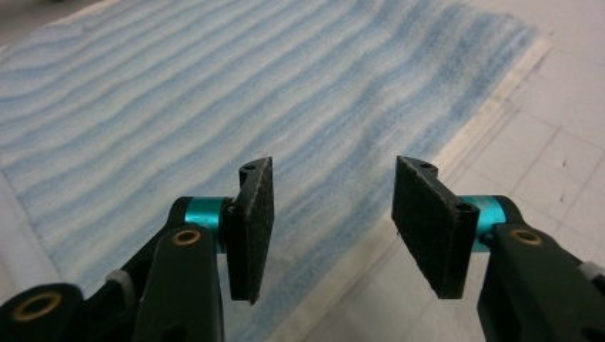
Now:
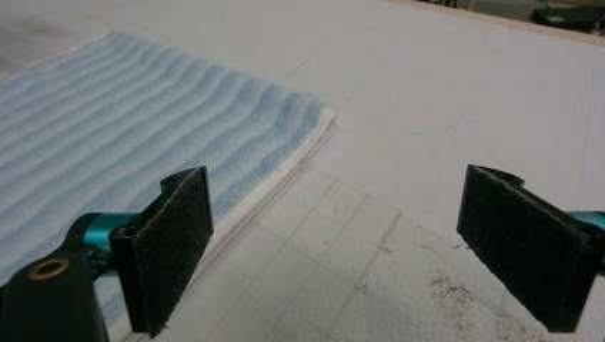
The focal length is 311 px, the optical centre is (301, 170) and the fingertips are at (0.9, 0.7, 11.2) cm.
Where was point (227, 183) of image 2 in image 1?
[422, 123]
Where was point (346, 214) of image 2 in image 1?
[582, 169]
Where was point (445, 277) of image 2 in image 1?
out of view
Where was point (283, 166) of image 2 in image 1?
[482, 109]
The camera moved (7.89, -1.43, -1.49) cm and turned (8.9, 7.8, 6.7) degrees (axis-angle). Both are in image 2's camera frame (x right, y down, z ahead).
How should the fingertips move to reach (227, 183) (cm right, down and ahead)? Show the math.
In image 1: (422, 123)
Lens distortion: small
Corrected for the turn = (422, 123) rotated by (-8.9, -7.8, -6.7) degrees = (371, 162)
Parallax in x = 371 - 227 = 144 px
Pixels from centre = 371 - 301 = 70 px
Depth = (focal length × move right - pixels from centre × move ahead) / parallax = (311 × 7.89 - 70 × (-1.49)) / 144 = (2453.79 - (-104.3)) / 144 = 2558.09 / 144 = 17.8 cm
Right of the camera = (x - centre x) × depth / focal length = (227 - 301) × 17.8 / 311 = -4.2 cm
Down from the camera = (y - centre y) × depth / focal length = (183 - 170) × 17.8 / 311 = 0.7 cm
Offset = (right, down, depth) - fingertips = (-4.2, 0.7, 17.8) - (0.9, 0.7, 11.2) = (-5.1, 0.0, 6.6) cm
Between the fingers? no
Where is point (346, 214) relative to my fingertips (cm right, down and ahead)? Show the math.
In image 1: (582, 169)
Lens distortion: small
Corrected for the turn = (582, 169) rotated by (-8.9, -7.8, -6.7) degrees = (515, 188)
Parallax in x = 515 - 346 = 169 px
Pixels from centre = 515 - 301 = 214 px
Depth = (focal length × move right - pixels from centre × move ahead) / parallax = (311 × 7.89 - 214 × (-1.49)) / 169 = (2453.79 - (-318.86)) / 169 = 2772.65 / 169 = 16.4 cm
Right of the camera = (x - centre x) × depth / focal length = (346 - 301) × 16.4 / 311 = 2.4 cm
Down from the camera = (y - centre y) × depth / focal length = (214 - 170) × 16.4 / 311 = 2.3 cm
Offset = (right, down, depth) - fingertips = (2.4, 2.3, 16.4) - (0.9, 0.7, 11.2) = (1.5, 1.6, 5.2) cm
Between the fingers? no
